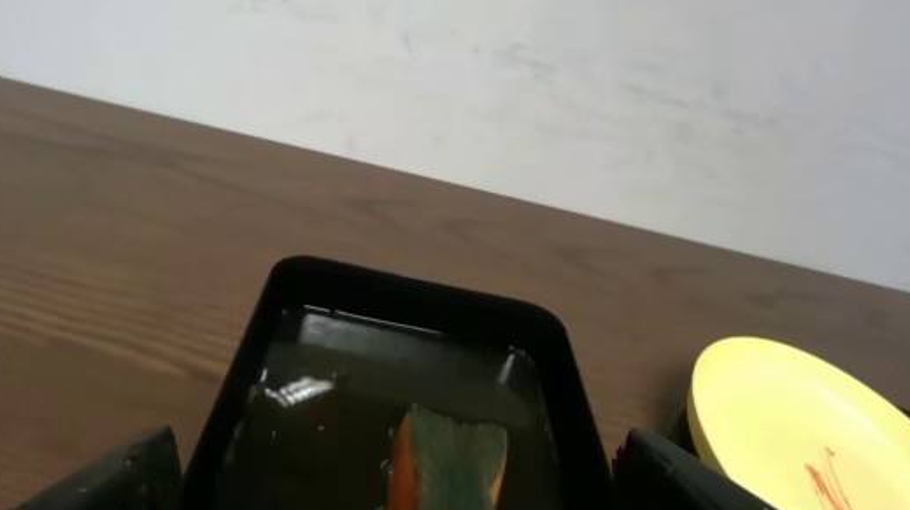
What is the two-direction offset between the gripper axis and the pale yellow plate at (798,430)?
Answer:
right by 24.9 cm / down by 18.0 cm
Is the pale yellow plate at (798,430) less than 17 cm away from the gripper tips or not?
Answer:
no
